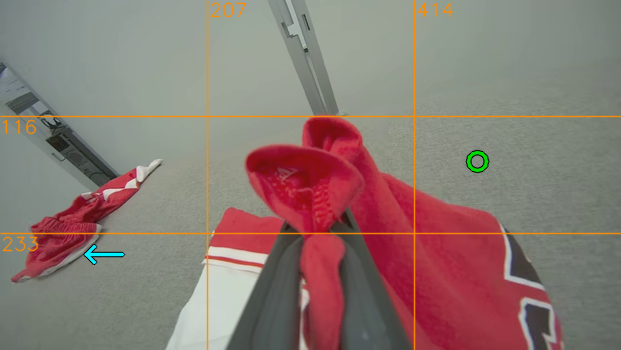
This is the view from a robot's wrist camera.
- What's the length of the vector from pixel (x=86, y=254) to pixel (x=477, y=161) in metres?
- About 0.536 meters
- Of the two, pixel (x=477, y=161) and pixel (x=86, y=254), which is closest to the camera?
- Pixel (x=477, y=161)
